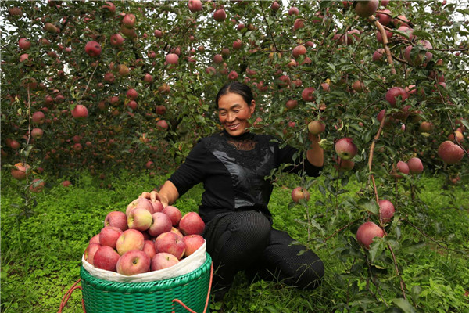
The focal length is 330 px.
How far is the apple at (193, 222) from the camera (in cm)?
175.7
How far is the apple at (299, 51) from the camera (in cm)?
206.8
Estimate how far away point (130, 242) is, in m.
1.440
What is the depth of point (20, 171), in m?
2.768
